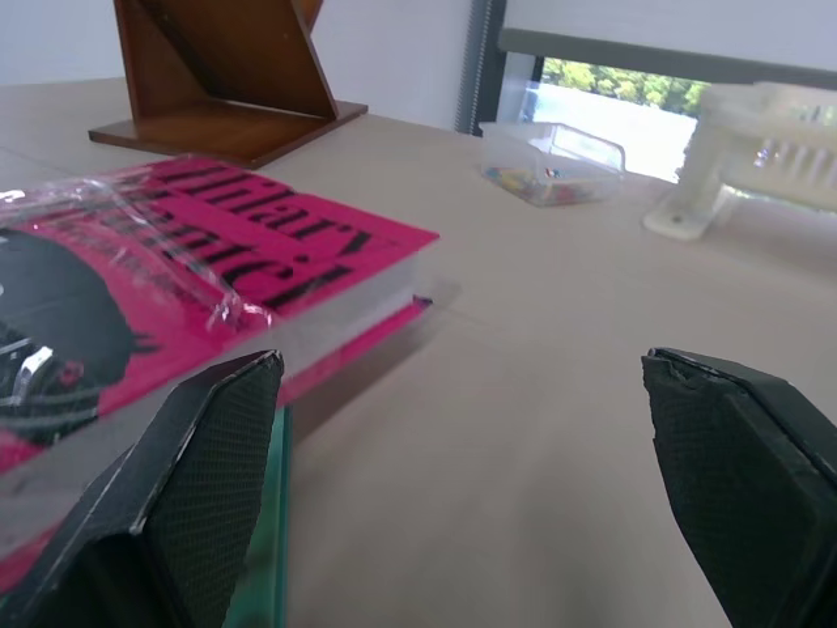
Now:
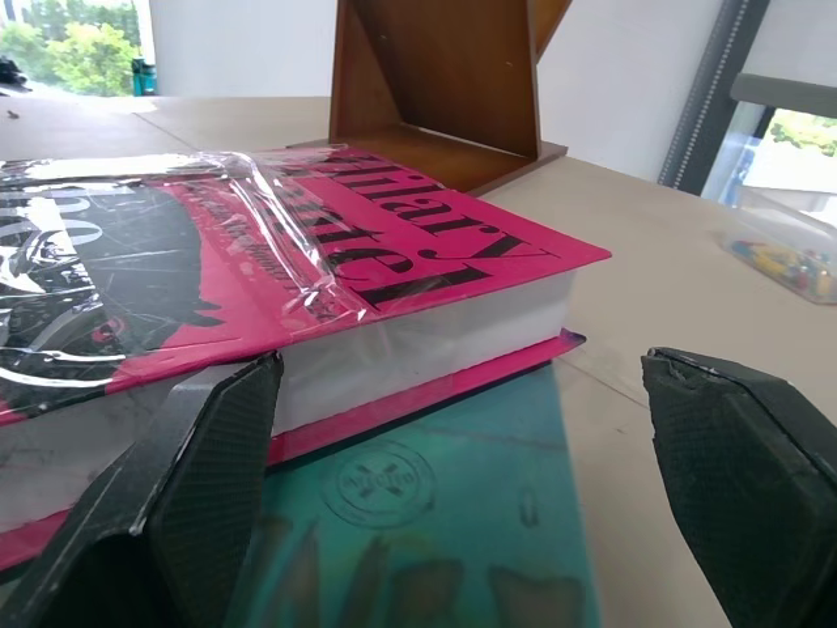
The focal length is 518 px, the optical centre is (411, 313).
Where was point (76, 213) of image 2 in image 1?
out of view
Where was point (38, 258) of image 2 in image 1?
out of view
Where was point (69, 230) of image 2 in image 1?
out of view
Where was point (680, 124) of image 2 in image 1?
[464, 75]
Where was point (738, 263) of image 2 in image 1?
[491, 186]
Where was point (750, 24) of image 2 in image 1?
out of view
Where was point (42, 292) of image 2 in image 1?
out of view
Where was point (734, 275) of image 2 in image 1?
[487, 195]
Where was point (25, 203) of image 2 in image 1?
out of view
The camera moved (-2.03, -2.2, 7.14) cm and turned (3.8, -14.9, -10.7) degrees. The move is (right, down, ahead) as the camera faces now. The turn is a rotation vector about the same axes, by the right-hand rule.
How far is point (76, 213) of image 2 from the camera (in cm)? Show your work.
In image 1: out of view, so can't triangulate
Depth by eye ≈ 14.7 cm
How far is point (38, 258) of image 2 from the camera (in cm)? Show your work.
In image 1: out of view, so can't triangulate
Depth by eye ≈ 12.4 cm
